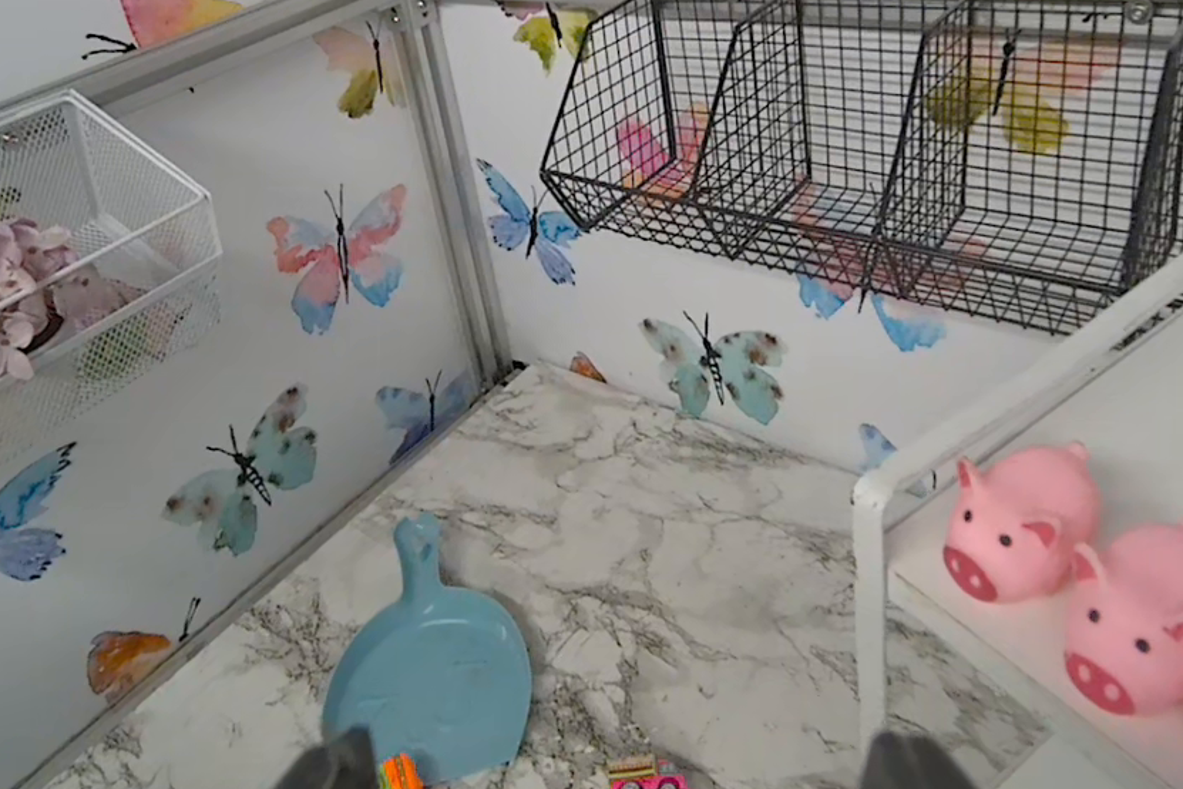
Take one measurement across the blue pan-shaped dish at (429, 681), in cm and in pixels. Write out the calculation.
Real size ≈ 13.3 cm
Opposite edges: (367, 623), (530, 692)
Size in the image = √((530 - 367)² + (692 - 623)²) = 177 px
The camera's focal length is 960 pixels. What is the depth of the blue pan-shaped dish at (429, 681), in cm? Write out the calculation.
Depth = focal length · real size / size in the image = 960 · 13.3 / 177 = 72.1 cm
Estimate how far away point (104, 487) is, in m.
0.739
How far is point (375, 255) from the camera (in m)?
0.902
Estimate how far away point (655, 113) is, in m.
0.736
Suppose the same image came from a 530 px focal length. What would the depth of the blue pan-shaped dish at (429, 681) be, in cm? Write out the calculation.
Depth = focal length · real size / size in the image = 530 · 13.3 / 177 = 39.8 cm
